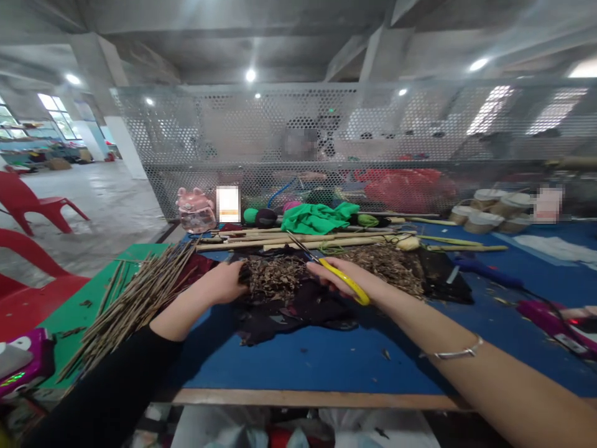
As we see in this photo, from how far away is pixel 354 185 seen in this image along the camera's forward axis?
1115 millimetres

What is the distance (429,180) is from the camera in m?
0.862

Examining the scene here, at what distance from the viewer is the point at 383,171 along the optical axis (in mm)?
891

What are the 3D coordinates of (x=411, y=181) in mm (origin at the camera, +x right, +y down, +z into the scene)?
(420, -217, 848)

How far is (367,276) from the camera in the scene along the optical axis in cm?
31.1

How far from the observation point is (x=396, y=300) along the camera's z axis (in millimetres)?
284

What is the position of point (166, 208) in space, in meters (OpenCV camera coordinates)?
(-0.489, -0.077, 0.643)

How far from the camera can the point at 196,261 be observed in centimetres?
45.1

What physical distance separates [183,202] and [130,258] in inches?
9.98

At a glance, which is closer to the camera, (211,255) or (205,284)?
(205,284)

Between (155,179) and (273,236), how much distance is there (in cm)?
48.2

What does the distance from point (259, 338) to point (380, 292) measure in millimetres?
209

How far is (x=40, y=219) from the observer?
2098 millimetres

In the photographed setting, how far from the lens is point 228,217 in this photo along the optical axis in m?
0.636

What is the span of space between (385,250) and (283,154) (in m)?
1.012

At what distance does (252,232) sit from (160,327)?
38.7 centimetres

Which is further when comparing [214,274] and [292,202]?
[292,202]

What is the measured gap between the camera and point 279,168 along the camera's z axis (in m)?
1.171

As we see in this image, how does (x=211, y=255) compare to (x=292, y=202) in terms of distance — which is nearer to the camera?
(x=211, y=255)

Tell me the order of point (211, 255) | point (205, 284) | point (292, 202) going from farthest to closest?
1. point (292, 202)
2. point (211, 255)
3. point (205, 284)

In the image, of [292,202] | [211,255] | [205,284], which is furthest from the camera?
[292,202]

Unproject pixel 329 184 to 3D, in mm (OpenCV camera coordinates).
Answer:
(152, -277, 1085)

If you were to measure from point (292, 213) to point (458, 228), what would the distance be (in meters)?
0.579
